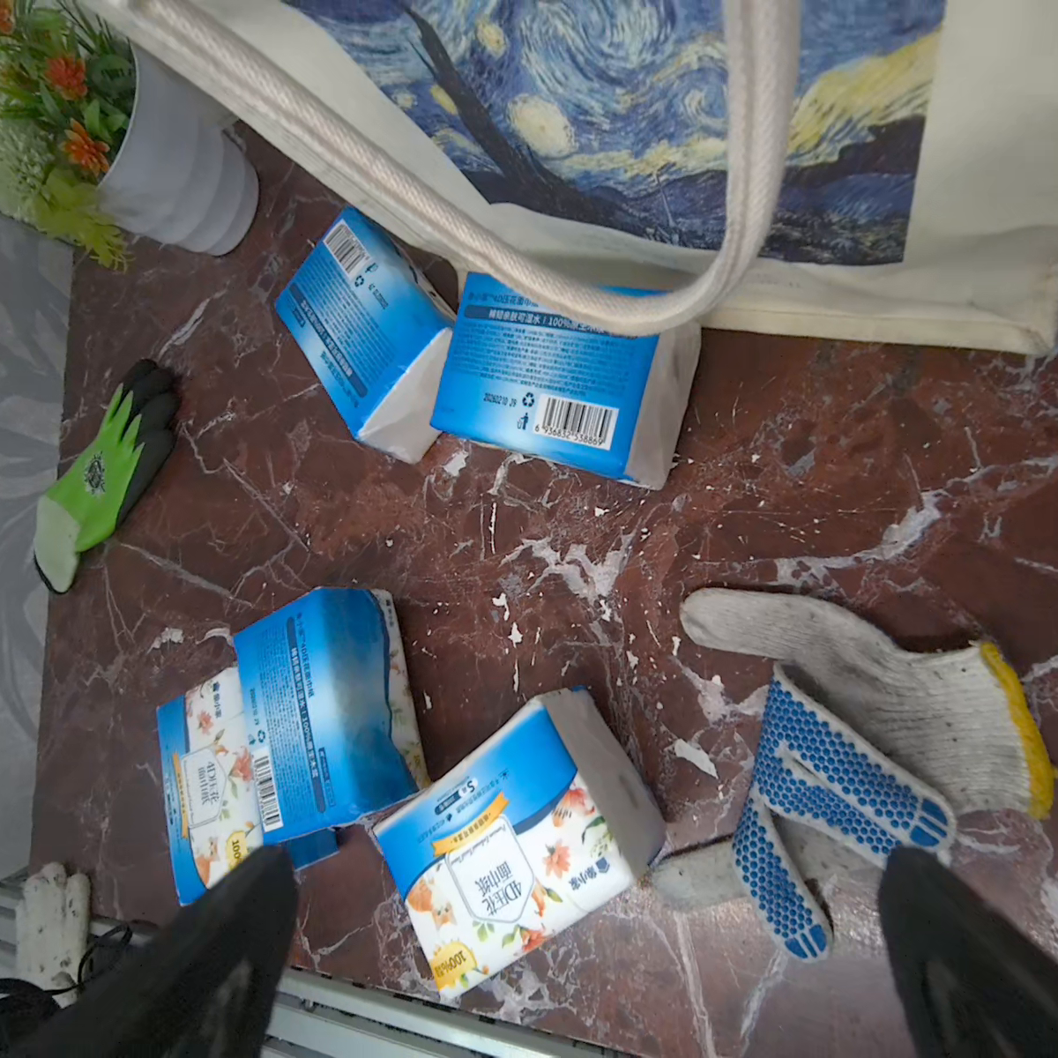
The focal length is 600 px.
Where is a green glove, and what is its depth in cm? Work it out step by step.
Location: (87, 501)
Edges: (38, 570), (173, 378)
Size in pixels = √((173 − 38)² + (570 − 378)²) = 235 px
Real size ≈ 24.5 cm
Depth = focal length × real size ÷ size in pixels = 600 × 24.5 ÷ 235 = 62.6 cm
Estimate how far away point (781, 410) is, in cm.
33.5
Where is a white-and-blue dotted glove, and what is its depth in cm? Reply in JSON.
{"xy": [828, 780], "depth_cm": 27.9}
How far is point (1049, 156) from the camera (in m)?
0.189
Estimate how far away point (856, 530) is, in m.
0.312
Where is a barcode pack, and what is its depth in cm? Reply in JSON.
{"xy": [294, 736], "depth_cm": 36.6}
